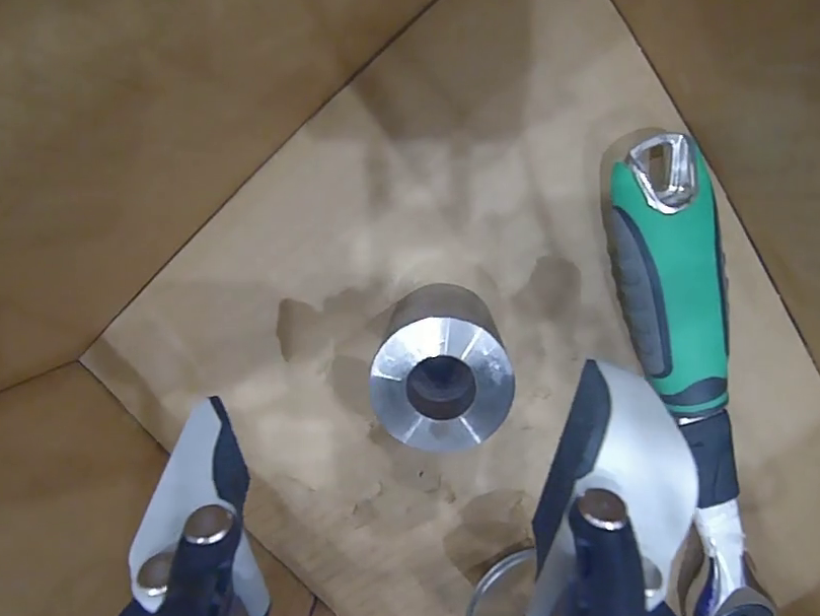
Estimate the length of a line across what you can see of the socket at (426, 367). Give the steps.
Physical span ≈ 3.7 cm
Edge pixels: (370, 371), (511, 363)
Apparent span = √((511 - 370)² + (371 - 363)²) = 141 px
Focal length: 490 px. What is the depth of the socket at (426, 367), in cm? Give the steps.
Depth = focal length × physical span / apparent span = 490 × 3.7 / 141 = 12.9 cm
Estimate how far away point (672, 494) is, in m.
0.088
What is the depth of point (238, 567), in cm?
8.6
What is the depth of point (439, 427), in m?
0.133
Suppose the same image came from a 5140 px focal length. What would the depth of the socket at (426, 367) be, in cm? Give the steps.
Depth = focal length × physical span / apparent span = 5140 × 3.7 / 141 = 134.9 cm
